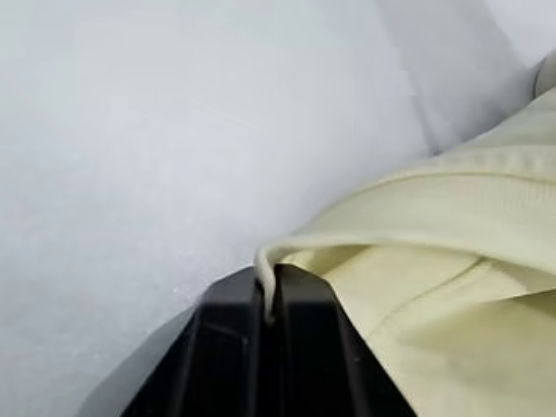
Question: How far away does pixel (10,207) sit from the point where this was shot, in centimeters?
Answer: About 9.0 cm.

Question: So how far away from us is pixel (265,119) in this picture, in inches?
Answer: About 5.1 in.

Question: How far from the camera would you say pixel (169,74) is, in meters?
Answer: About 0.120 m.

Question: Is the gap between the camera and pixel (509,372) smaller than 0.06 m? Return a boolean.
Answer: False

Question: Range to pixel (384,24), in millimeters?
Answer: About 175 mm.

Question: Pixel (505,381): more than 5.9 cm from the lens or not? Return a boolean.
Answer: True

